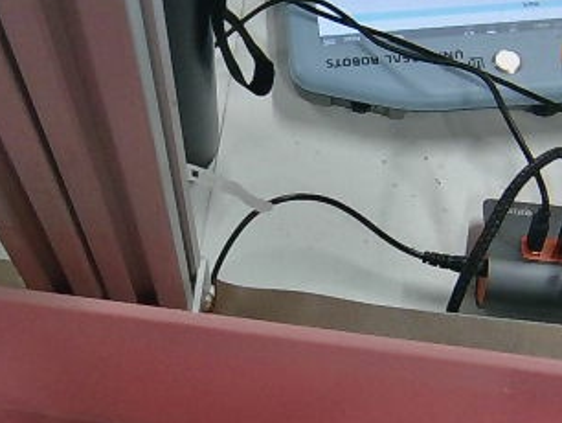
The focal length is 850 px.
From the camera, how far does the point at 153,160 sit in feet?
0.759

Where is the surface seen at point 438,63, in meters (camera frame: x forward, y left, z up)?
(0.514, -0.091, 0.086)

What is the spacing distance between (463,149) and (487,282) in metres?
0.107

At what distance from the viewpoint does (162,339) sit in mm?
253

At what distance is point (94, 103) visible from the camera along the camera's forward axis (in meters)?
0.214

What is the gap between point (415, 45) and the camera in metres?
0.518

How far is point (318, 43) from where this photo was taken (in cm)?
52.5

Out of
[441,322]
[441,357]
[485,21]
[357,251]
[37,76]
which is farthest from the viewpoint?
[485,21]

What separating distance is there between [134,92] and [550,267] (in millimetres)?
305

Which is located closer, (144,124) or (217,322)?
(144,124)

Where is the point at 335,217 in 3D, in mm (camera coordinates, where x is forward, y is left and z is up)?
(501, -31, -4)

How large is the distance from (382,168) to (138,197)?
0.291 m

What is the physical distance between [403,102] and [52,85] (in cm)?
32.9

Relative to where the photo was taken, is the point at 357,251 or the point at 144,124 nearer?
the point at 144,124

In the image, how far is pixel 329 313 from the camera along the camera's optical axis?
1.148 ft

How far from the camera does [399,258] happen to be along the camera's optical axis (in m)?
0.488

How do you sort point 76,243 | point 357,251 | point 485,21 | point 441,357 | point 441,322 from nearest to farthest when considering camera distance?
1. point 441,357
2. point 76,243
3. point 441,322
4. point 357,251
5. point 485,21

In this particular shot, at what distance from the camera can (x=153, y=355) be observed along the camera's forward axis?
26.6cm

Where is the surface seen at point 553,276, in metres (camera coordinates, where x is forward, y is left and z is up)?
(0.447, -0.140, -0.034)

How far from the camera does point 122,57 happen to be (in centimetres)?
19.5

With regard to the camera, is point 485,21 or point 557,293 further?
point 485,21

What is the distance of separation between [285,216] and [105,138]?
281mm

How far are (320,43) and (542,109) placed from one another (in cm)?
13.7
